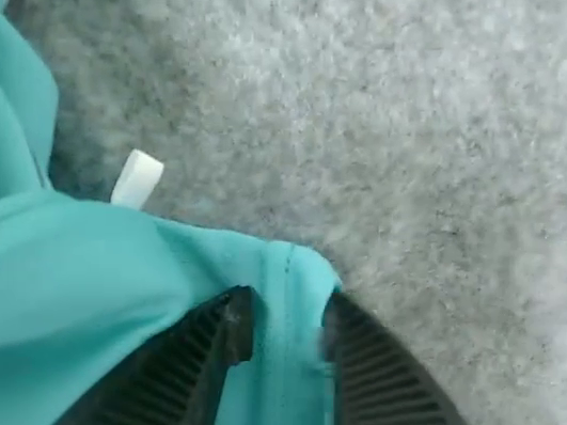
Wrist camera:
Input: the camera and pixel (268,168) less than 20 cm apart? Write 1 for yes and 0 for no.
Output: 1
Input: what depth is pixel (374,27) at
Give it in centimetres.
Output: 12.0 cm from the camera.
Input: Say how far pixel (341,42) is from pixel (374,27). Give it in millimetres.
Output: 9 mm
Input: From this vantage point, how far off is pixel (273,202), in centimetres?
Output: Depth: 11.7 cm.
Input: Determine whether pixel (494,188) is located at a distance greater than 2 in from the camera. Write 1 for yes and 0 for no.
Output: 1
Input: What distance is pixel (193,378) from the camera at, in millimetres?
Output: The depth is 96 mm.
